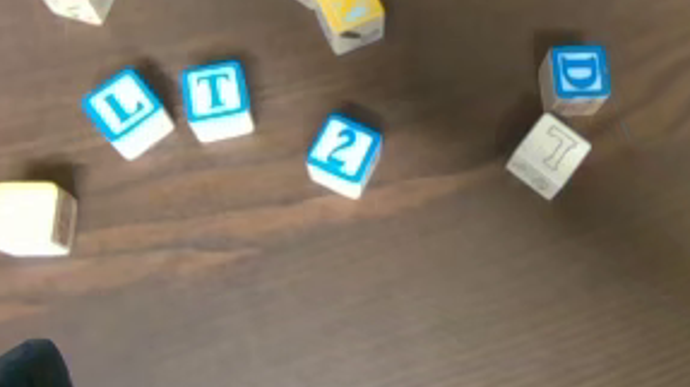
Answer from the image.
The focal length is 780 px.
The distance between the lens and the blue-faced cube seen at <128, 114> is 391 millimetres.
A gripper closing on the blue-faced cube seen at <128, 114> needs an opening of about 32 millimetres.
